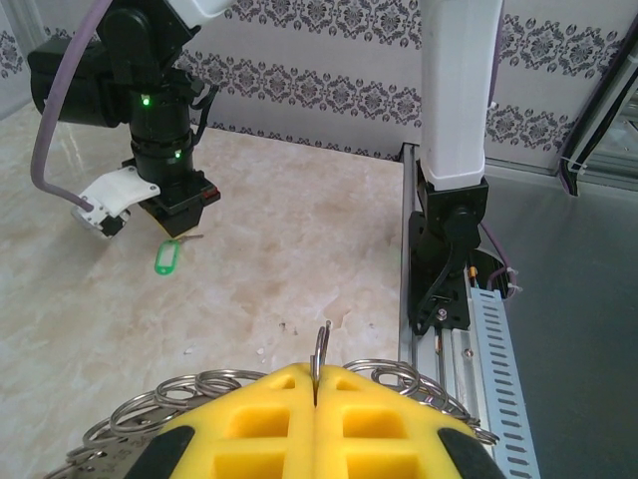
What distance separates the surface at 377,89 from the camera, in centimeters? roughly 69.3 cm
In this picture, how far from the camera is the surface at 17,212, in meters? roughly 0.520 m
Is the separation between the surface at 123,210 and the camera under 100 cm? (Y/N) Y
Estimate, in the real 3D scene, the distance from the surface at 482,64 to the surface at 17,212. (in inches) roughly 22.9 in
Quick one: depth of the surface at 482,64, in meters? roughly 0.320 m
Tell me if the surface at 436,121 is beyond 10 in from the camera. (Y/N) Y
